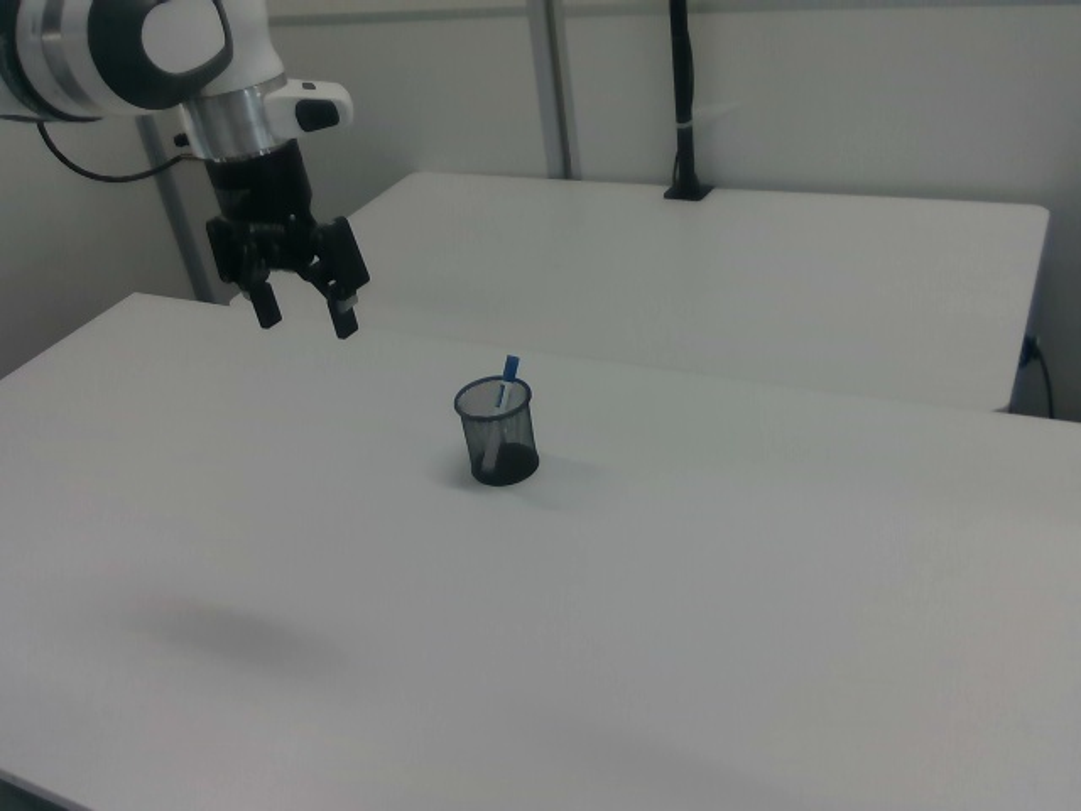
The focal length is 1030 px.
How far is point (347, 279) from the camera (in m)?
0.84
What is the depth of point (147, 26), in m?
0.67
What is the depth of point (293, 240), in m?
0.84
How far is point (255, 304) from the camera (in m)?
0.91
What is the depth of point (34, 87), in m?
0.70
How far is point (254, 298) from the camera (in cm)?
90.9
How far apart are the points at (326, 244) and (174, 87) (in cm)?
17.2
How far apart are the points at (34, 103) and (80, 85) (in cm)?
6.2
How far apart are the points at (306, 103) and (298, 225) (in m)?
0.10
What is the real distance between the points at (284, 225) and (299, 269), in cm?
3.7
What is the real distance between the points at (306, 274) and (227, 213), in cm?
7.8
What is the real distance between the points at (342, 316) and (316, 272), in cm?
4.3
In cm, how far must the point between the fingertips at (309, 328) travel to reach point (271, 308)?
4.6
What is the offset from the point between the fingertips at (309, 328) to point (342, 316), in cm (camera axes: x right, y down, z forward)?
3.6, -0.7, -4.1
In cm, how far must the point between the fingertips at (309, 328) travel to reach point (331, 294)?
7.0
